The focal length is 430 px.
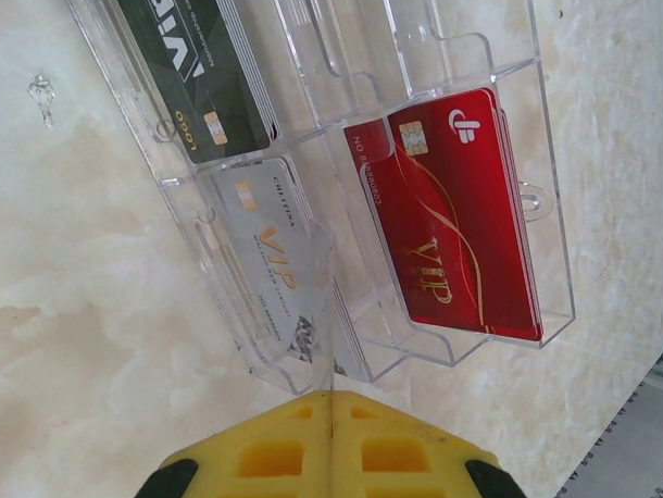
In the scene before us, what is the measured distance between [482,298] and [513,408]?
0.738 feet

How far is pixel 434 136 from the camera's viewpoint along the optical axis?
136mm

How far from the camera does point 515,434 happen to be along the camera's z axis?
342mm

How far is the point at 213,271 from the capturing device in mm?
183

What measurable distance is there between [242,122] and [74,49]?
6.7cm

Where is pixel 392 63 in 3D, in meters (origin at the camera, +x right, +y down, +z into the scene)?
(0.032, -0.096, 0.222)

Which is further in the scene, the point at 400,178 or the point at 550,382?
the point at 550,382

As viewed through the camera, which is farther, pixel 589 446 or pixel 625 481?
pixel 625 481

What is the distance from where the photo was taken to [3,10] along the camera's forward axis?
134mm

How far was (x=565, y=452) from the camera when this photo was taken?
39.8cm

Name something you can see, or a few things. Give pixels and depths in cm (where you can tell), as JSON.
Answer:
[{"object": "pale whitish credit card", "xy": [276, 258], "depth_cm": 16.3}, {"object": "black card", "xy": [200, 84], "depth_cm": 14.0}, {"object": "red card", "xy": [461, 225], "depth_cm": 14.6}, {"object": "clear tray", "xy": [515, 62]}]

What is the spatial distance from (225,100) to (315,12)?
89 mm

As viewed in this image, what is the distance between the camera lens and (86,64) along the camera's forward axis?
148 millimetres

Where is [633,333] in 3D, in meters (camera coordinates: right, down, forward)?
(0.320, 0.089, 0.449)

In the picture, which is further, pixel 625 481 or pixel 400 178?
pixel 625 481

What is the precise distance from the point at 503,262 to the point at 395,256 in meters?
0.043

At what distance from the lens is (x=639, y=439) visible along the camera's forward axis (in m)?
0.503

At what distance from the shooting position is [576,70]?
32.1 cm
